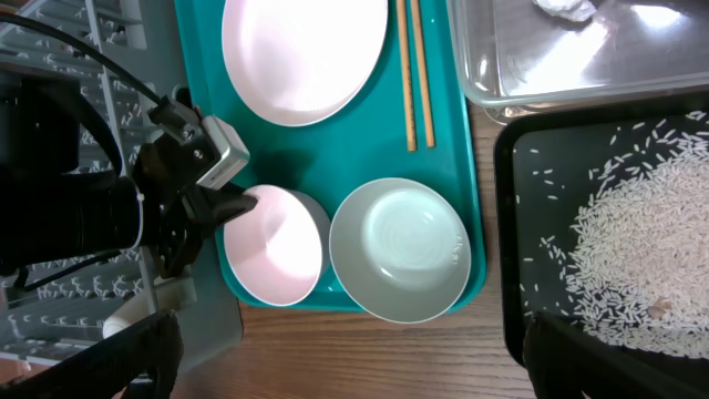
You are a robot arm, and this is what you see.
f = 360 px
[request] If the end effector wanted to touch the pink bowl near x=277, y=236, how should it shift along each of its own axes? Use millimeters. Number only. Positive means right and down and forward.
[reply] -82, 129, 265
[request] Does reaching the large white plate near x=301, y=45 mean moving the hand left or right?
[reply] left
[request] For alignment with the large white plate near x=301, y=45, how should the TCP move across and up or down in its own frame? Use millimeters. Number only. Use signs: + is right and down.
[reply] -52, -61
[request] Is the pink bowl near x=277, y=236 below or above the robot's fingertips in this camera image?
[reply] Above.
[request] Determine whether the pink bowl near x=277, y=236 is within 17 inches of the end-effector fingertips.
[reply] Yes.
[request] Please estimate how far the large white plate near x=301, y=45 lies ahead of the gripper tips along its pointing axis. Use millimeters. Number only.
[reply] 315
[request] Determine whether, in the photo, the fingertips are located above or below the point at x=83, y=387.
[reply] Above.
